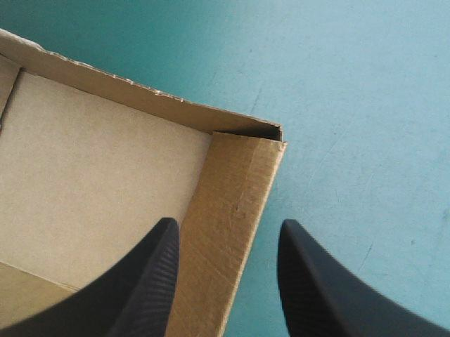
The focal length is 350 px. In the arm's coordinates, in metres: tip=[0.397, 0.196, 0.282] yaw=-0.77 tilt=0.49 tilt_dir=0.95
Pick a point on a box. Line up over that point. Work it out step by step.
Box: at (107, 154)
Spot straight below the gripper: (237, 222)
Offset right in the picture ≈ -0.123 m
Offset up in the picture ≈ 0.052 m
Picture right, in the arm's axes = (cos(yaw), sin(yaw)) = (cos(-0.77), sin(-0.77)) = (0.718, -0.696)
Picture up, in the arm's axes = (-sin(yaw), cos(yaw)) = (0.696, 0.718)
Move = offset right * picture right + offset up * picture up = -0.123 * (0.718, -0.696) + 0.052 * (0.696, 0.718) = (-0.052, 0.123) m
Target = tip + move = (0.397, 0.196) + (-0.052, 0.123) = (0.345, 0.319) m
Length of the move = sqrt((-0.052)^2 + 0.123^2) = 0.134 m
Lined up already (within 0.02 m)? 0.134 >= 0.02, so no
